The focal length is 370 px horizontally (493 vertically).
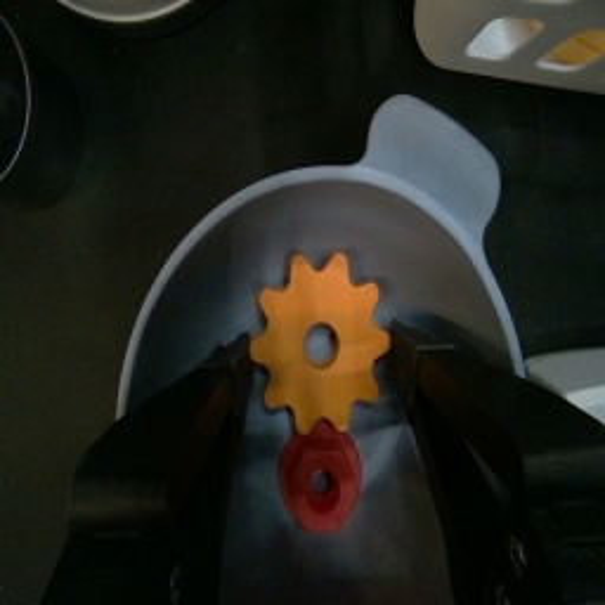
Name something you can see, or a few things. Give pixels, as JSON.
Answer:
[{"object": "small red gear", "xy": [315, 476]}, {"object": "grey bowl", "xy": [213, 261]}]

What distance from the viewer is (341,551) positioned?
151 mm

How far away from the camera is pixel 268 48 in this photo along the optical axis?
6.49 inches

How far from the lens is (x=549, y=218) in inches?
6.30

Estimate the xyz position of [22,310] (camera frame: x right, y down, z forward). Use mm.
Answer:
(-131, 4, 170)

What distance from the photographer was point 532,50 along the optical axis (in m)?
0.132

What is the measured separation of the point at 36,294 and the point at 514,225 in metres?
0.217

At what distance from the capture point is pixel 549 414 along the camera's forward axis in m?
0.079

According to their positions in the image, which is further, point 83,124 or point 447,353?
point 83,124

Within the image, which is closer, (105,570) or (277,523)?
(105,570)

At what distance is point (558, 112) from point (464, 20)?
0.067 metres

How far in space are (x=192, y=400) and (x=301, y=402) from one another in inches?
2.29

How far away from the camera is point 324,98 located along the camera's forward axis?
16.4cm

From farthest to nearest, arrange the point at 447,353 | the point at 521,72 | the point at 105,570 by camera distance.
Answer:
1. the point at 521,72
2. the point at 447,353
3. the point at 105,570

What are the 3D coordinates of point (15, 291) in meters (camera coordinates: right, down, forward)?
(-0.134, -0.003, 0.170)

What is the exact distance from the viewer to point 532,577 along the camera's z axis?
0.230 feet

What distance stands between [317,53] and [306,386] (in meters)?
0.109

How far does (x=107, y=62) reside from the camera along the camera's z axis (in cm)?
16.8
